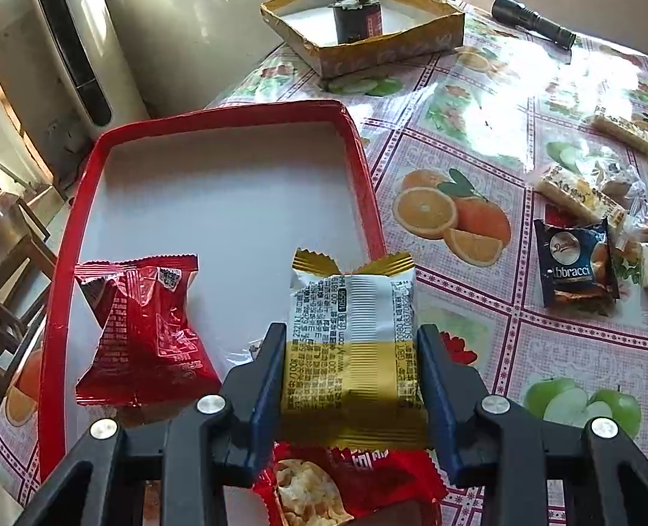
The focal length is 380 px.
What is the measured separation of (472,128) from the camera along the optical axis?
301mm

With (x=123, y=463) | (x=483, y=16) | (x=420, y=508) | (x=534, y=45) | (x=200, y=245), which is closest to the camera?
(x=123, y=463)

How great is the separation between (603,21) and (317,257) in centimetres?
138.4

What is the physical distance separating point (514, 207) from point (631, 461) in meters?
0.244

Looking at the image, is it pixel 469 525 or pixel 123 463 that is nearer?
pixel 123 463

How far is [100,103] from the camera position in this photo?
1474 mm

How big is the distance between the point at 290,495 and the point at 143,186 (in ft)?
0.736

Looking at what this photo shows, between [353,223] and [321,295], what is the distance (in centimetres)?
12.3

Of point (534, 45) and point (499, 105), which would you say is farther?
point (534, 45)

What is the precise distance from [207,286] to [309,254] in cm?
10.9

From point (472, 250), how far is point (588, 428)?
186 mm

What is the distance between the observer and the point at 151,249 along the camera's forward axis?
0.228 metres

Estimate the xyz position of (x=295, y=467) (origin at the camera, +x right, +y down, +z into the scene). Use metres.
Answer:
(-0.014, 0.087, 0.142)

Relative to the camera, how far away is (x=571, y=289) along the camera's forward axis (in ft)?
0.684

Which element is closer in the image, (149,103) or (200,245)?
(200,245)

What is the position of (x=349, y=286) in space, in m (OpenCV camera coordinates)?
(0.008, 0.008, 0.120)

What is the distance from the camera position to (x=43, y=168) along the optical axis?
4.895ft

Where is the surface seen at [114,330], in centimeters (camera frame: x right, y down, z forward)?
(-9.8, 3.2, 15.4)

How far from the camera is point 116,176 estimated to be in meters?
0.253

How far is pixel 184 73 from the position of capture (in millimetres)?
1640

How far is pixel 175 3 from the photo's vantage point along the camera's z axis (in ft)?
4.322

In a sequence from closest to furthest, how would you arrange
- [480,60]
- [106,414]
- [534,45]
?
1. [106,414]
2. [480,60]
3. [534,45]

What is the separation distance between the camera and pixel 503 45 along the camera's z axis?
0.399 metres
